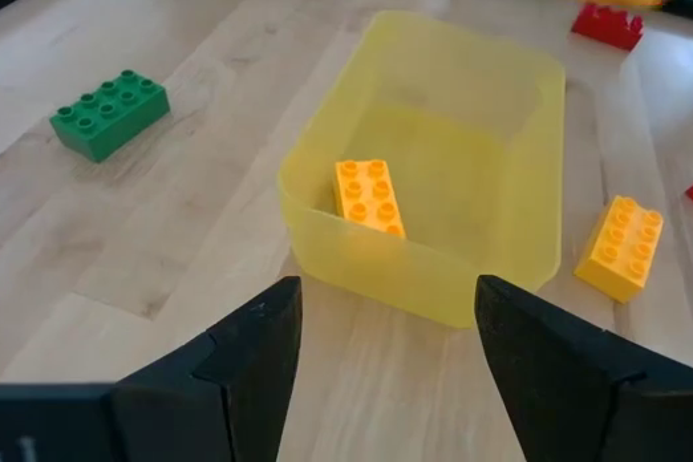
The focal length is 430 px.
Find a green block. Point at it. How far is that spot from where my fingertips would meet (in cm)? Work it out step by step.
Where the fingertips would meet: pixel (387, 302), depth ≈ 11.0 cm
Green block: pixel (112, 114), depth ≈ 25.7 cm
Forward = object depth − fingertip depth = 25.7 − 11.0 = 14.7 cm
Right of the fingertips ≈ -15.1 cm
Down from the fingertips ≈ -8.7 cm
Total distance = √(forward² + right² + down²) = √(14.7² + (-15.1)² + (-8.7)²) = 22.8 cm
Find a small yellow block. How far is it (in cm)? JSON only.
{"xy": [614, 268], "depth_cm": 23.6}
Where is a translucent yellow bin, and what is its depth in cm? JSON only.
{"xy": [445, 101], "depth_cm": 31.1}
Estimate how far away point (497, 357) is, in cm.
9.3
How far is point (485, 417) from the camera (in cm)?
19.9
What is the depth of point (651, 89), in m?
0.389
